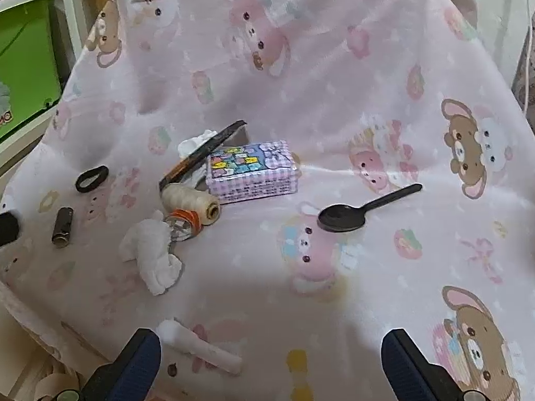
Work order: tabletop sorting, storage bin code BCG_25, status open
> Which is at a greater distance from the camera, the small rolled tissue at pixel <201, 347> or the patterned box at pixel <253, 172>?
the patterned box
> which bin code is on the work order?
BCG_25
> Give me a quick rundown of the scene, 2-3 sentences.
A pale pink cloth printed with cartoon animals and strawberries is spread out, with small items scattered on it. There's a dark spoon, a colourful patterned box, a spool of thread, a black loop, a small dark cylinder and some white tissue-like pieces. Two dark gripper tips show at the bottom edge, and a green object sits at the upper left.
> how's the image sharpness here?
a bit soft and grainy
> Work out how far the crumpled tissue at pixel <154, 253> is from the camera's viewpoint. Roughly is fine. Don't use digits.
twenty centimetres
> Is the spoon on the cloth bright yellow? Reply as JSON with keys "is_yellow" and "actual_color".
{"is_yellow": false, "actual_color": "black"}
